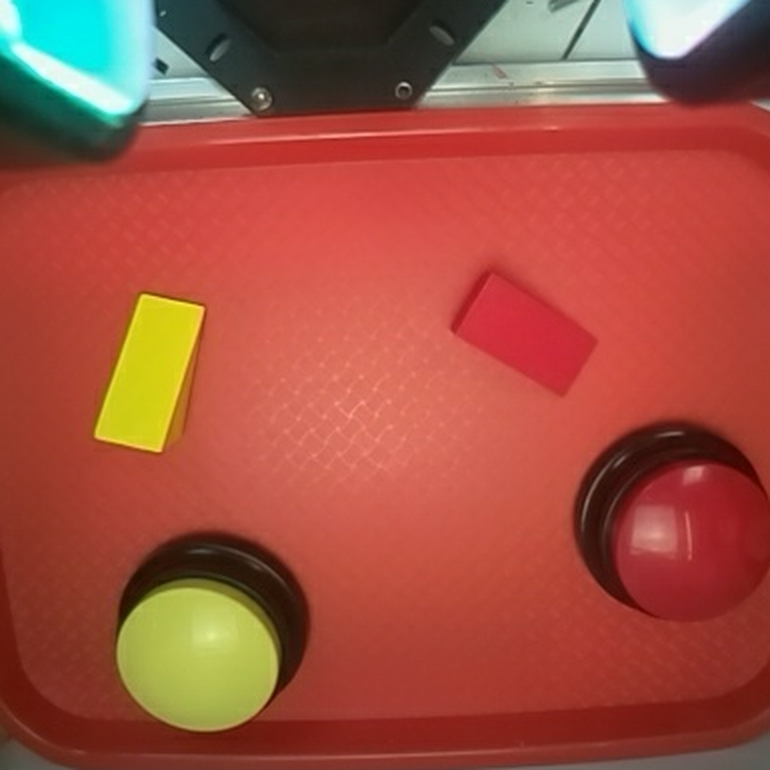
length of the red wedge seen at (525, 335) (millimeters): 65
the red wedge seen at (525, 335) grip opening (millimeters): 34
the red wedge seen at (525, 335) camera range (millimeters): 312
